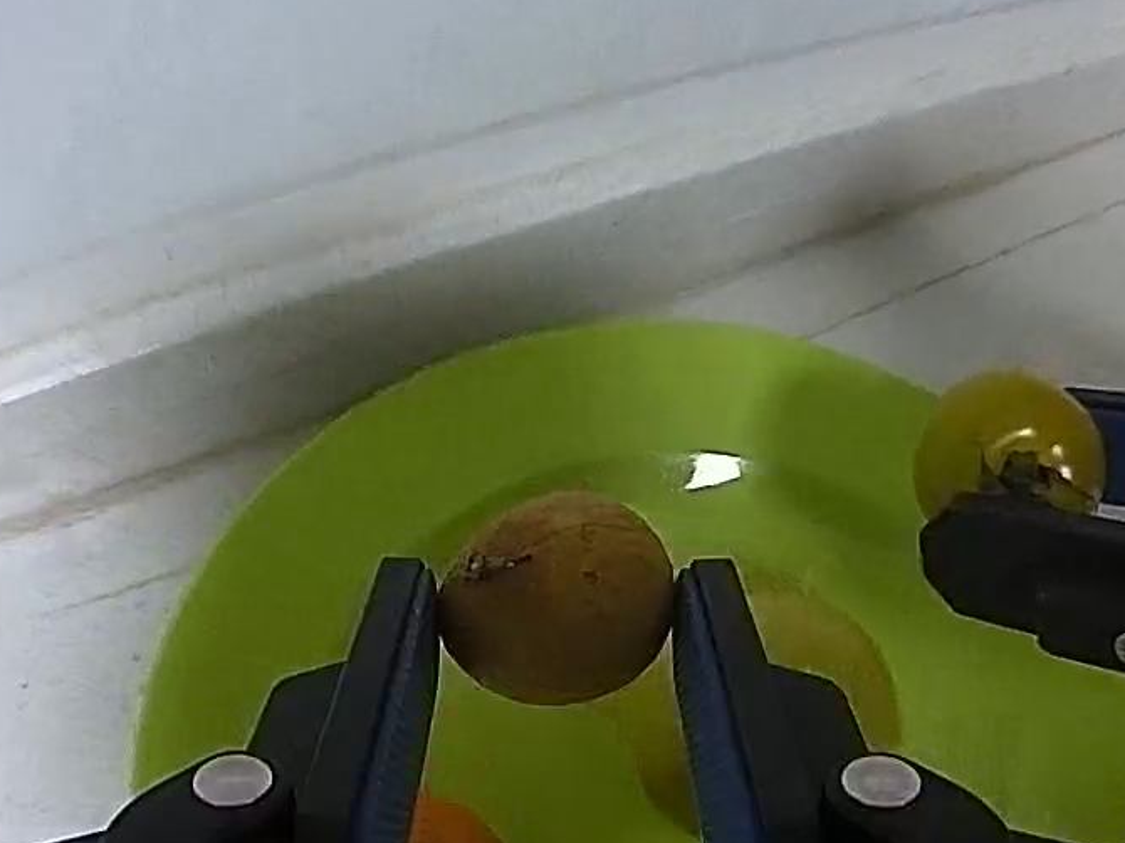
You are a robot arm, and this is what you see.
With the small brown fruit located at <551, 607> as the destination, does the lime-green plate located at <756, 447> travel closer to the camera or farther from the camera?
closer
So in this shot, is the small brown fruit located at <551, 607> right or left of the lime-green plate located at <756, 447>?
left
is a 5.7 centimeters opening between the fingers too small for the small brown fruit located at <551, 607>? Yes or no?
no
